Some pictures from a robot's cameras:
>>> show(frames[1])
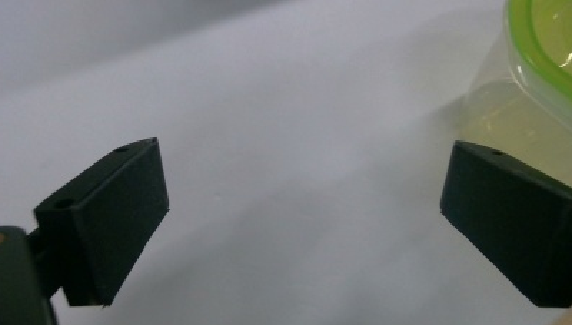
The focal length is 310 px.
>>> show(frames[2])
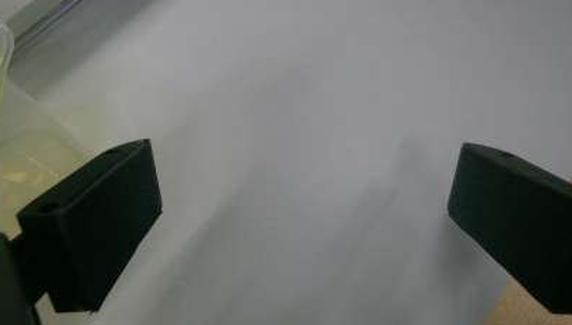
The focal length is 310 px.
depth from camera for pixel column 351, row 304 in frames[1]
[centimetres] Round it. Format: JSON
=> {"value_cm": 12}
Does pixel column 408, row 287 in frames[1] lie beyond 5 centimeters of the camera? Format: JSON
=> {"value": true}
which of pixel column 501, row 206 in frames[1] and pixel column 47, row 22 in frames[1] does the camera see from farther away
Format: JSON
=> {"value": "pixel column 47, row 22 in frames[1]"}
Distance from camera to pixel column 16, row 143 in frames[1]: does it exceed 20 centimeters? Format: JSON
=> {"value": false}
